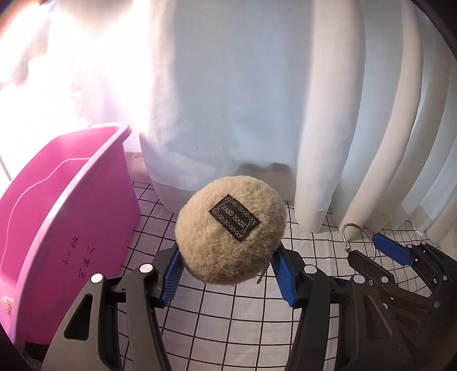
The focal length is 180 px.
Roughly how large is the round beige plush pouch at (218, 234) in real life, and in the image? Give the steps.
Physical size ~ 6.6 cm
Opposite edges: (179, 250), (285, 208)
Apparent size = sqrt((285 - 179)**2 + (250 - 208)**2) = 114 px
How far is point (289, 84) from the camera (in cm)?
22.8
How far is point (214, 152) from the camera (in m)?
0.257
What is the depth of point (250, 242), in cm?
8.5
